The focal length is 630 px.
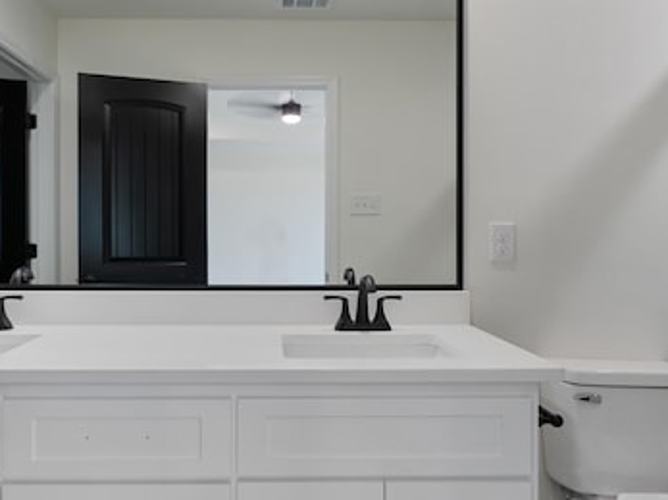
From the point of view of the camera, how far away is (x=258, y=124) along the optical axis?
1.84 meters

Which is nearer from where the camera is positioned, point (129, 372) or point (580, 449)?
point (129, 372)

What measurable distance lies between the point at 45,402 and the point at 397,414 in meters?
0.74

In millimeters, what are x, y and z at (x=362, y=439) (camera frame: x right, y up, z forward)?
(56, -400, 1347)

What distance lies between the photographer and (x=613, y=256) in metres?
1.99

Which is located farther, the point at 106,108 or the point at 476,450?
the point at 106,108

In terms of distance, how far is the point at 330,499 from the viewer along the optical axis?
1338mm

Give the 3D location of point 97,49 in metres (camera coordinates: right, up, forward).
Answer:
(-0.70, 0.60, 1.78)

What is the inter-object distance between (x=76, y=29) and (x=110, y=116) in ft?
0.91

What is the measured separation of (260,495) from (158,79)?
1.19 meters

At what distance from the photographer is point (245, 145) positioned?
183cm

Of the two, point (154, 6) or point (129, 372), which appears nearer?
point (129, 372)

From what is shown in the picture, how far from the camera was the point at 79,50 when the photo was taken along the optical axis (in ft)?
5.83

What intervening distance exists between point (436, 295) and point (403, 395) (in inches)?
23.8

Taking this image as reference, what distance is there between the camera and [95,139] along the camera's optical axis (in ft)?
5.89

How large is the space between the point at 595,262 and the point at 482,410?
83 centimetres

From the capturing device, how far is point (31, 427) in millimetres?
1255

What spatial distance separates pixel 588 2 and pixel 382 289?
1063mm

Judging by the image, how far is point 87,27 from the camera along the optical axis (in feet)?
5.83

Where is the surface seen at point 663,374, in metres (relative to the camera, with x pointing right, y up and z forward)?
(0.91, -0.34, 1.86)

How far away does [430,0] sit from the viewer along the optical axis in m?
1.90
